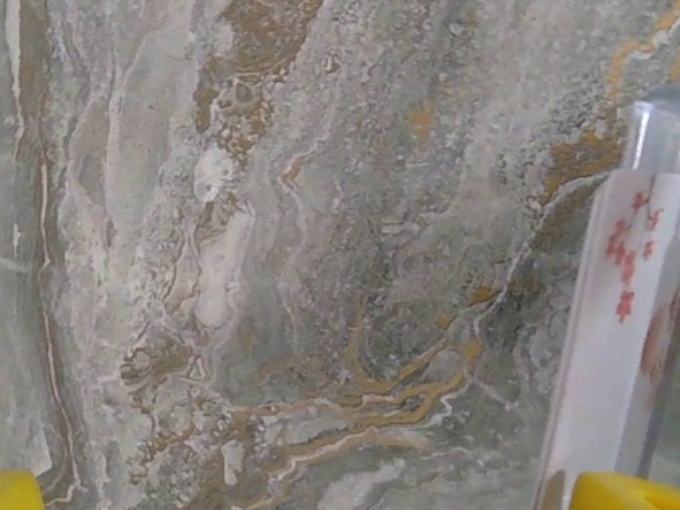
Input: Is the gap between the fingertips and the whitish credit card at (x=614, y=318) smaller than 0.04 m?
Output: no
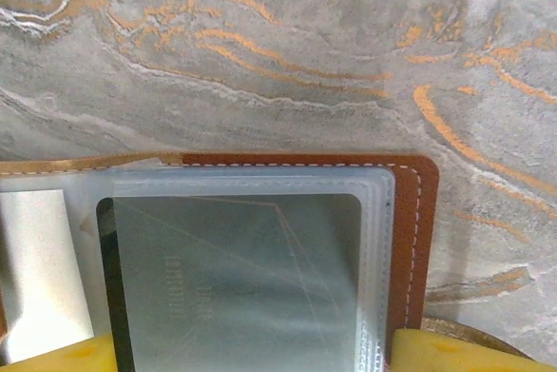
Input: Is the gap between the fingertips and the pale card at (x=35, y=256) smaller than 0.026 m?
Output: no
